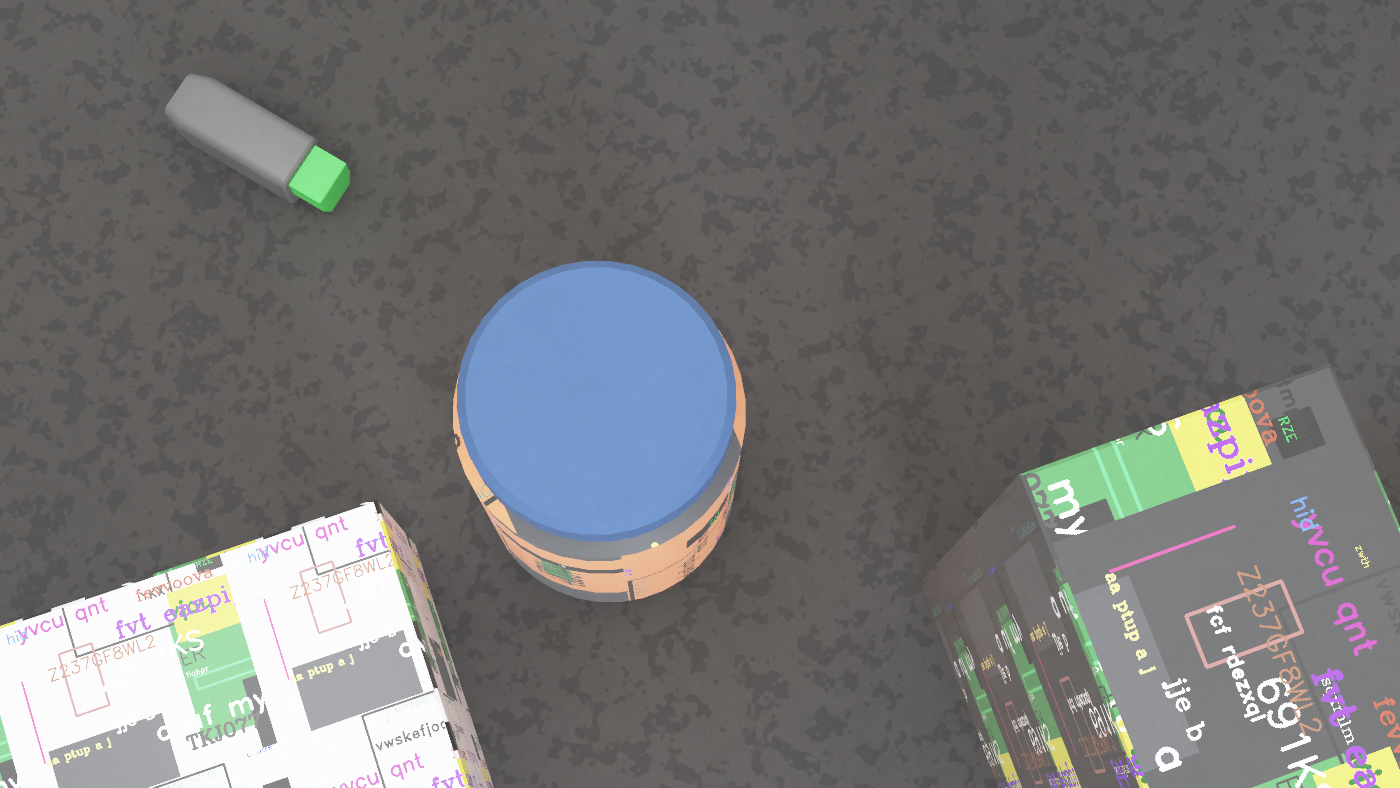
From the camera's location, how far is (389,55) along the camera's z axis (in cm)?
59.8

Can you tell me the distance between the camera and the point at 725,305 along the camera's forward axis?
1.918ft

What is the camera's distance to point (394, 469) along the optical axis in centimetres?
57.5

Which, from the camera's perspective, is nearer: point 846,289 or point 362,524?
point 362,524

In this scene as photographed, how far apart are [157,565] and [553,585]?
10.5 cm

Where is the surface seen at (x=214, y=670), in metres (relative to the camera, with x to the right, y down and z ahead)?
(-0.108, 0.061, 0.486)

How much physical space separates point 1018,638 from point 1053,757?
0.094ft

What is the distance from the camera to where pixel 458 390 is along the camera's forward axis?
465mm

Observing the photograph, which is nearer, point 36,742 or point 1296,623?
point 1296,623

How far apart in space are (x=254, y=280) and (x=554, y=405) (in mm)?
153

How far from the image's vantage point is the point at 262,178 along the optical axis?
1.889ft

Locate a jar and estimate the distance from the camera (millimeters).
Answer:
(601, 428), 462 millimeters

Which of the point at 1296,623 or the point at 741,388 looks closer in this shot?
the point at 1296,623

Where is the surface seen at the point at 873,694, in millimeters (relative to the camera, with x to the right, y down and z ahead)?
(45, 77, 564)

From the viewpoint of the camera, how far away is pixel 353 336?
0.582 metres

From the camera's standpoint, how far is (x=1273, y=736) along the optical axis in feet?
1.297

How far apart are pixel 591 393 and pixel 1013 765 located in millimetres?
145

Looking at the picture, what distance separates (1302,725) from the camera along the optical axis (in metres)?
0.396
